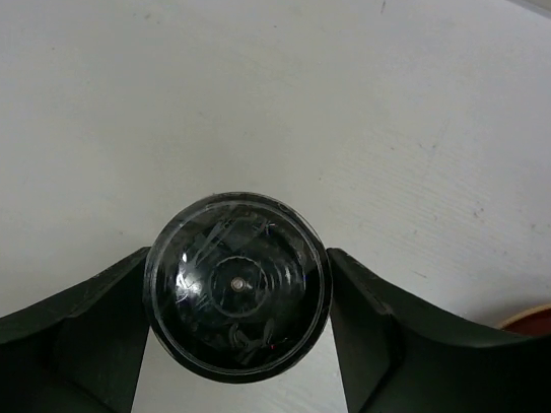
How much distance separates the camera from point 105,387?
94 millimetres

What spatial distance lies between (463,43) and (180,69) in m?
0.241

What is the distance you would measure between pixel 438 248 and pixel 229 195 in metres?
0.207

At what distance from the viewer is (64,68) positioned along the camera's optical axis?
11.52 inches

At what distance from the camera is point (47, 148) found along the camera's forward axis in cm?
27.2

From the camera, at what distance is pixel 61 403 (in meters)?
0.073

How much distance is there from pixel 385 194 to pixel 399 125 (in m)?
0.060

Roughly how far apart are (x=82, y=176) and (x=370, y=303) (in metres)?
0.241

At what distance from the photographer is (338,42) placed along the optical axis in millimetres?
331

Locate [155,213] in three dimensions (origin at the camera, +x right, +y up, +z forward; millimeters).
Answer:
(-82, -5, 268)

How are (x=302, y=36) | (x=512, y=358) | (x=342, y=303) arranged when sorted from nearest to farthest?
(x=512, y=358)
(x=342, y=303)
(x=302, y=36)

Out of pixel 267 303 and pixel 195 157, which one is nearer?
pixel 267 303

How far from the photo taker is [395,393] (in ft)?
0.249

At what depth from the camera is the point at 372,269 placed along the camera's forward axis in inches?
10.89

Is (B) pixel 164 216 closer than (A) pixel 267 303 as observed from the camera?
No

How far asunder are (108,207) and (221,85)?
125 millimetres

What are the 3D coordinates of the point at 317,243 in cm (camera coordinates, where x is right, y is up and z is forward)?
(1.3, -1.2, 13.0)

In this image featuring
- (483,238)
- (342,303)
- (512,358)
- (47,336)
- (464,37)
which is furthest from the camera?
(464,37)

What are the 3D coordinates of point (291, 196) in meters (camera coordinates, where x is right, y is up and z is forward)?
(0.011, 0.007, 0.285)

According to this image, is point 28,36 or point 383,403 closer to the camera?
point 383,403

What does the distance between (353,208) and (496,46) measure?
0.204 m

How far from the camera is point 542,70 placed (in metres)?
0.350

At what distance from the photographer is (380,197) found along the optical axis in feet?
0.963
